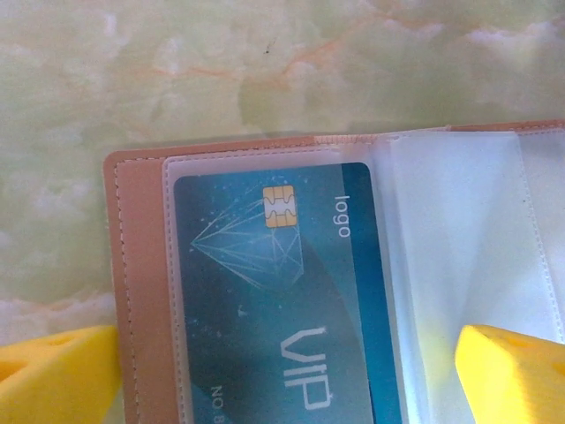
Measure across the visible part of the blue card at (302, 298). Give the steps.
Actual size ≈ 5.5 cm
Edge pixels: (185, 309), (384, 291)
Size in pixels = √((384 − 185)² + (309 − 291)²) = 200 px
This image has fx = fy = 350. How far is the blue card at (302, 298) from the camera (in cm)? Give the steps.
Depth = focal length × actual size / size in pixels = 350 × 5.5 / 200 = 9.6 cm
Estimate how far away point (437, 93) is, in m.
0.115
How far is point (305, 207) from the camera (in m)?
0.096
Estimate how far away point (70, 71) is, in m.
0.100
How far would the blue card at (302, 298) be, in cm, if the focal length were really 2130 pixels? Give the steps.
Depth = focal length × actual size / size in pixels = 2130 × 5.5 / 200 = 58.6 cm
